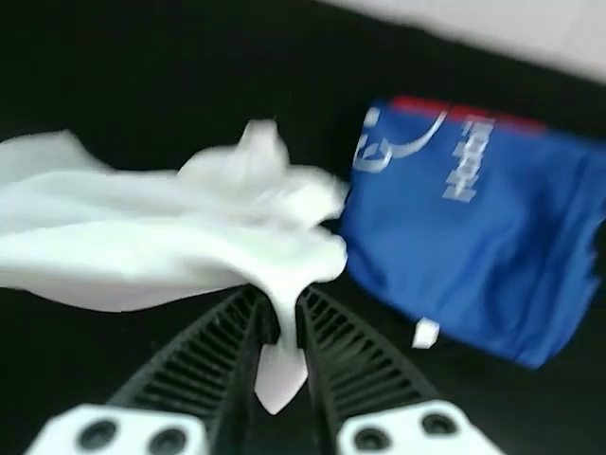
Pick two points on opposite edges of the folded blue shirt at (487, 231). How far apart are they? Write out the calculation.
True span ≈ 16.6 cm
Endpoints: (351, 193), (593, 261)
Span in pixels = √((593 - 351)² + (261 - 193)²) = 251 px
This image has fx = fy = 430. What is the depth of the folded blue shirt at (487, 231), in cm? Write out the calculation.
Depth = focal length · true span / span in pixels = 430 · 16.6 / 251 = 28.4 cm
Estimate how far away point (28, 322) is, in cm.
30.2
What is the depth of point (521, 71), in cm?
40.2
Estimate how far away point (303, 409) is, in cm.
30.8
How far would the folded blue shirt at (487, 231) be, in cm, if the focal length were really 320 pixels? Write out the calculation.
Depth = focal length · true span / span in pixels = 320 · 16.6 / 251 = 21.2 cm
